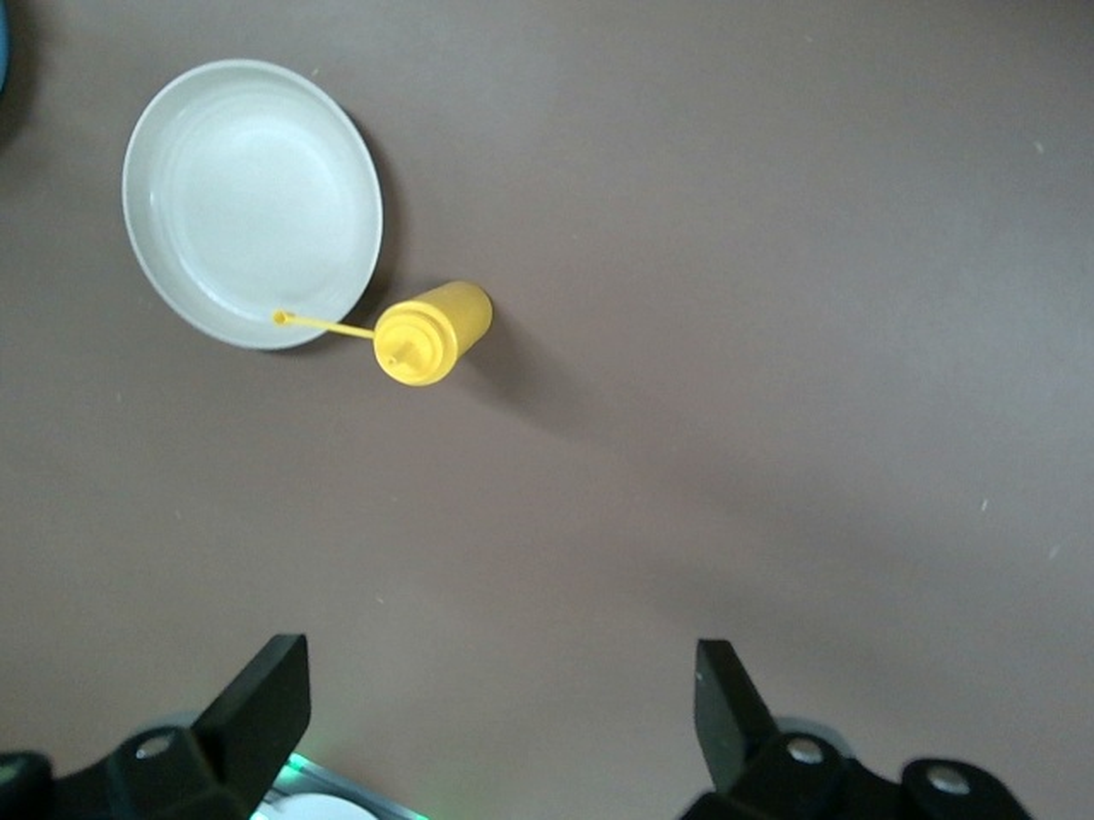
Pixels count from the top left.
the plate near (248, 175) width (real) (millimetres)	195
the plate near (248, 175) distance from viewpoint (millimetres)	487
